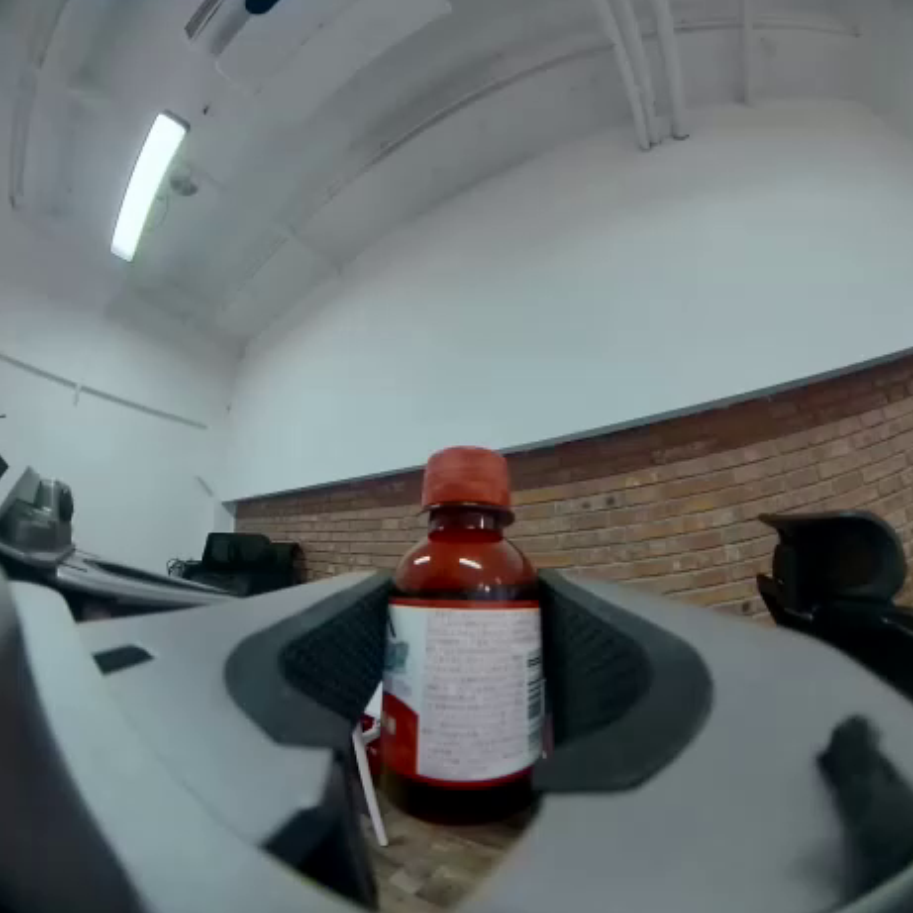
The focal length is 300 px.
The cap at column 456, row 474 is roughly 20 millimetres across.
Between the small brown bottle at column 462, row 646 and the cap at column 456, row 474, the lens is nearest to the small brown bottle.
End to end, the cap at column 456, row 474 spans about 30 millimetres.
